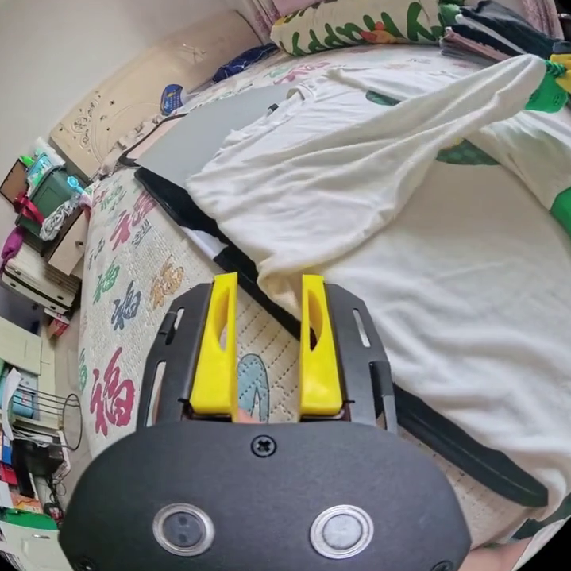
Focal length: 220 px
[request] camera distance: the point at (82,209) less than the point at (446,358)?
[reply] No
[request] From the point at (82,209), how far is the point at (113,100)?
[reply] About 1133 mm
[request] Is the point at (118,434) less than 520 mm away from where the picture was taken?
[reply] Yes
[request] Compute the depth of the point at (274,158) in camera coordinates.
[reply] About 334 mm
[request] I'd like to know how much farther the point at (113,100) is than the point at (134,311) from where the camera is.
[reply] About 855 mm
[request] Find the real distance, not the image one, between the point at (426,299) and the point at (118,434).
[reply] About 404 mm
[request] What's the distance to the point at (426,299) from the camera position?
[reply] About 161 mm
